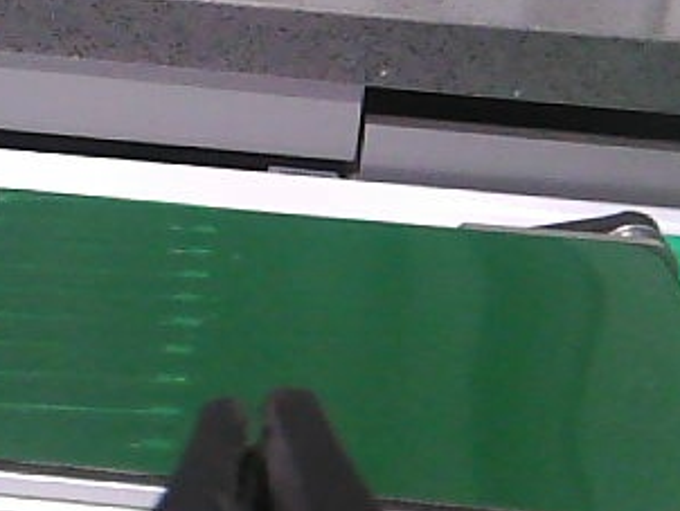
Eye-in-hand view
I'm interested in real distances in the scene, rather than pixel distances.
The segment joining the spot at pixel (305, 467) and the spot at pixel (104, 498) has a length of 0.200 meters.
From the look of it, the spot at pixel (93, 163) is 0.591 meters from the camera.
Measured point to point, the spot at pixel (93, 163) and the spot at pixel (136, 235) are 0.216 meters apart.
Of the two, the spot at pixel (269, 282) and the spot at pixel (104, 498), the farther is the spot at pixel (269, 282).
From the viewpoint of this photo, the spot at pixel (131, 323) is 0.341 meters away.
